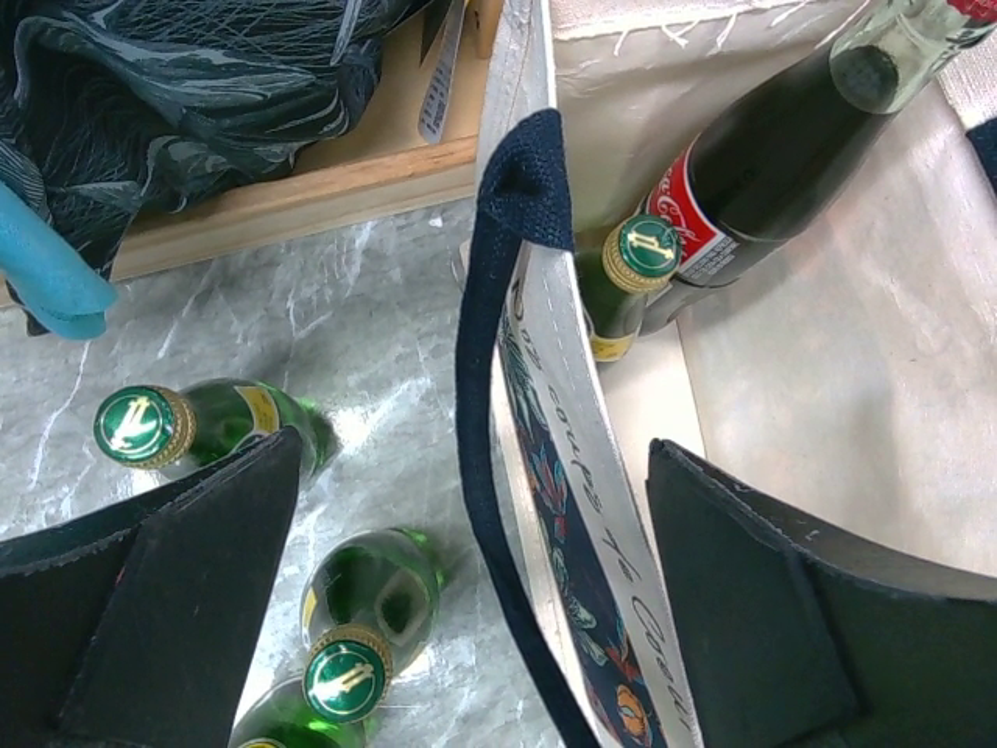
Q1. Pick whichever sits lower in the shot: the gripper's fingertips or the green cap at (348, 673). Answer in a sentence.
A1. The green cap at (348, 673) is lower in the shot.

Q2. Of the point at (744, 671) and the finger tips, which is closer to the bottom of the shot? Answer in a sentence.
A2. The point at (744, 671) is nearer the bottom of the shot than the finger tips.

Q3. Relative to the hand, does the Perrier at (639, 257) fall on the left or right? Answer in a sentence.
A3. Relative to my fingers, the Perrier at (639, 257) is on my right.

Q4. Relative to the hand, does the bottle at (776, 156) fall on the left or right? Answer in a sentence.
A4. Relative to my fingers, the bottle at (776, 156) is on my right.

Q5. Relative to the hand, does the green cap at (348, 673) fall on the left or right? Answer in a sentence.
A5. Relative to my fingers, the green cap at (348, 673) is on my left.

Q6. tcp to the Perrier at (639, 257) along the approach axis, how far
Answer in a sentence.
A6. Along where the gripper points, the separation between its tips and the Perrier at (639, 257) is 3.8 in.

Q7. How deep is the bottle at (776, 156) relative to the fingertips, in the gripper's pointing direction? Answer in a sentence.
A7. Along the tool axis, the bottle at (776, 156) sits beyond the tool tip by 4.7 in.

